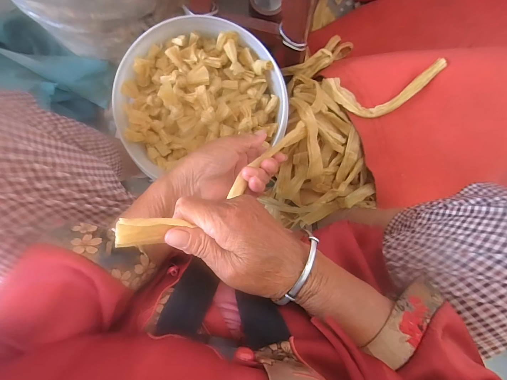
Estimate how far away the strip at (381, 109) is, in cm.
45.9
